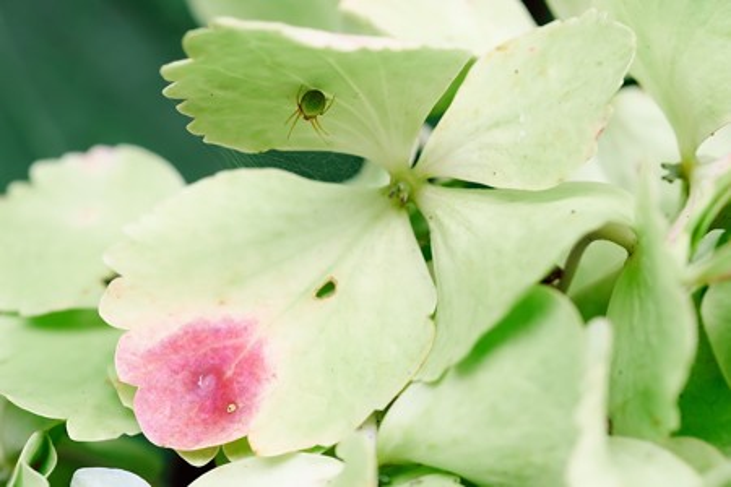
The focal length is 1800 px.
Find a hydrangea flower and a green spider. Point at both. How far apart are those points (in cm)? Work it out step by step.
Hydrangea flower: pixel (350, 257), depth ≈ 17.8 cm
Green spider: pixel (311, 109), depth ≈ 17.3 cm
Offset across the image ≈ 1.5 cm
Depth offset = 17.8 - 17.3 = 0.5 cm
Straight-line distance = √(offset across the image² + depth offset²) = √(1.5² + 0.5²) = 1.6 cm
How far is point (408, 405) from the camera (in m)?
0.166
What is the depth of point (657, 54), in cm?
17.9
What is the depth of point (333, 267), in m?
0.178
